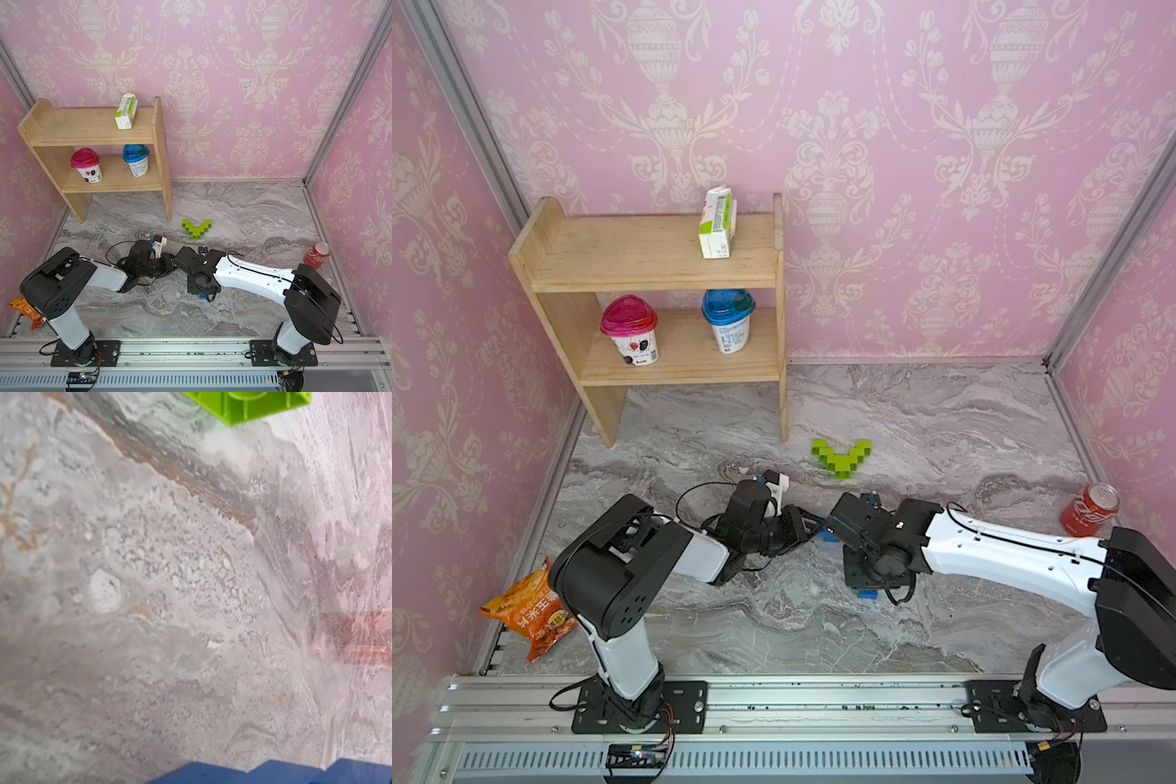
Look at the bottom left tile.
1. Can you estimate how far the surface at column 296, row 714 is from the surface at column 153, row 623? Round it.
Around 12 centimeters.
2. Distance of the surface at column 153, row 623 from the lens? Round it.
Around 12 centimeters.
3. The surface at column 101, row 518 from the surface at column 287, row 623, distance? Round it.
Around 12 centimeters.
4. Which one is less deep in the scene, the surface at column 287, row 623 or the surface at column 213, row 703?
The surface at column 213, row 703.
